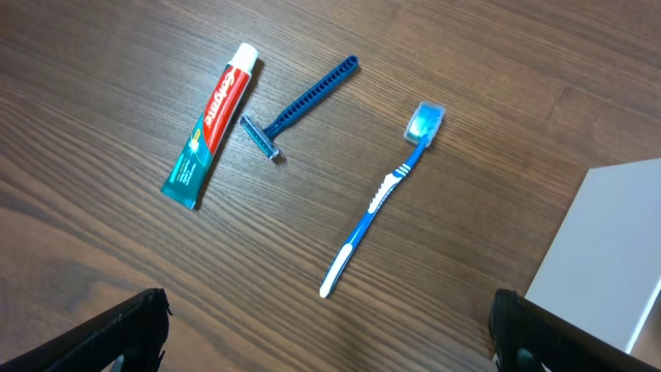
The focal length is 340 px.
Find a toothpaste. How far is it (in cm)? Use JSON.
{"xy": [182, 186], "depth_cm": 28.0}
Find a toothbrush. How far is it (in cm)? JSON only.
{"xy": [428, 109], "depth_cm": 28.0}
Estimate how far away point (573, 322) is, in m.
0.22
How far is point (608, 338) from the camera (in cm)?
19.1
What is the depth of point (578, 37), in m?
0.30
